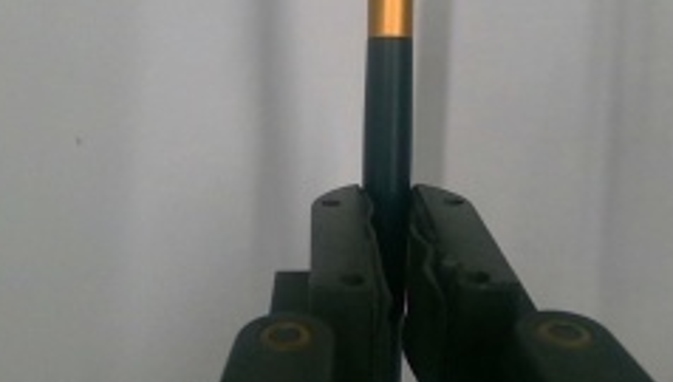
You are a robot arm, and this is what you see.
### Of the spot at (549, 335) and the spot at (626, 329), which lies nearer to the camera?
The spot at (549, 335) is nearer the lens.

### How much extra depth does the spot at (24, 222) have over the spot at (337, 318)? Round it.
Depth difference is 7cm.

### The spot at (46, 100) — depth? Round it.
Its depth is about 14cm.

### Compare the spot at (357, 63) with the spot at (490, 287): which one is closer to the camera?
The spot at (490, 287) is closer.

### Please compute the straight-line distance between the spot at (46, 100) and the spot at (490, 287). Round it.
11cm or so.

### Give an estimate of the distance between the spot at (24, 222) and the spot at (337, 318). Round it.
~10cm

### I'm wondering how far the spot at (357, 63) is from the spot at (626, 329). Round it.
I get 9cm.

